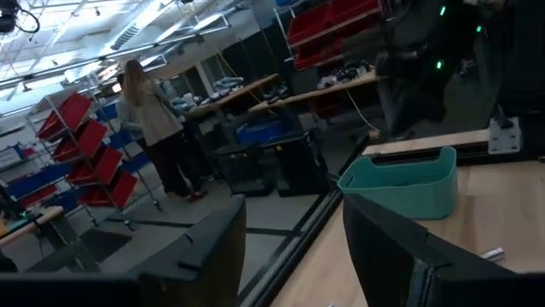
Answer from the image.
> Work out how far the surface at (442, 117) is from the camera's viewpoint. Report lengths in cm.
Estimated at 41.6 cm.
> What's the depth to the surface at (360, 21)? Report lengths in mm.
That's 3246 mm.
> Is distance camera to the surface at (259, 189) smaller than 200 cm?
no
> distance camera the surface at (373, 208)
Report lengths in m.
0.091 m from the camera.
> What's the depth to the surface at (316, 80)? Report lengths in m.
It's roughly 2.890 m from the lens.
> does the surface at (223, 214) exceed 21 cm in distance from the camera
no
